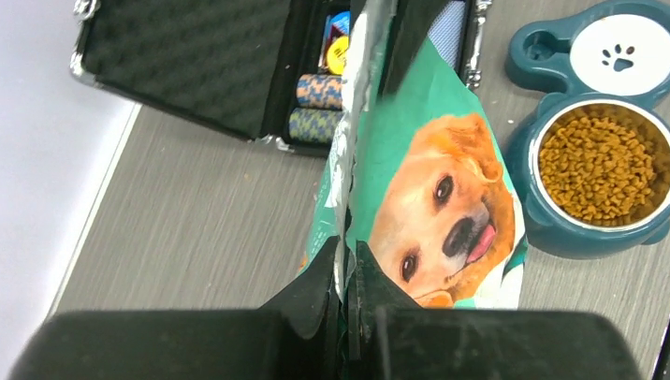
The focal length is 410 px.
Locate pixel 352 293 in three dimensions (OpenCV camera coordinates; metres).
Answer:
(0.004, 0.023, 0.091)

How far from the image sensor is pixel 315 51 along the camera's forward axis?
0.509 meters

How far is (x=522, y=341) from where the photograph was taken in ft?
0.104

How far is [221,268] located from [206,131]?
192mm

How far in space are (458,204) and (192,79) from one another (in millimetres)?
348

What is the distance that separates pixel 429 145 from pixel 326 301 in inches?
4.11

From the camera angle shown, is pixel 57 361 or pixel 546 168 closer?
pixel 57 361

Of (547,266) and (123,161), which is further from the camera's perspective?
(123,161)

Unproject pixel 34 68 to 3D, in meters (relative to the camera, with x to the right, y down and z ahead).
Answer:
(-0.373, -0.150, 0.514)

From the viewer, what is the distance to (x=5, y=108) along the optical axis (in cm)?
49.8

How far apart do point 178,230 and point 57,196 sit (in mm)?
186

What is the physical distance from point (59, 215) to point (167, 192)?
0.549ft

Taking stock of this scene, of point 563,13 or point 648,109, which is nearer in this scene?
point 648,109

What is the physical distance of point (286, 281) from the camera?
0.489 meters

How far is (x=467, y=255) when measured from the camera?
0.680 feet

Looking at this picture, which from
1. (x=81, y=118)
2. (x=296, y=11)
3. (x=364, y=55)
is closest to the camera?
(x=364, y=55)

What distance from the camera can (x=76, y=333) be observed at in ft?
0.110

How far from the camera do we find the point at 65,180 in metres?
0.585

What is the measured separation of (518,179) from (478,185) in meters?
0.192

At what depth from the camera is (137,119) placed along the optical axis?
0.621 meters

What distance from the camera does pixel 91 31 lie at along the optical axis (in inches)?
14.51

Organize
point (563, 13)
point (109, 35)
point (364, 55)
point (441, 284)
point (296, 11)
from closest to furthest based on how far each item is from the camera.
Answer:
point (364, 55)
point (441, 284)
point (109, 35)
point (563, 13)
point (296, 11)

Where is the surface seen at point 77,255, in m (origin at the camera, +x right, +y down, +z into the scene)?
(-0.381, 0.097, 0.608)
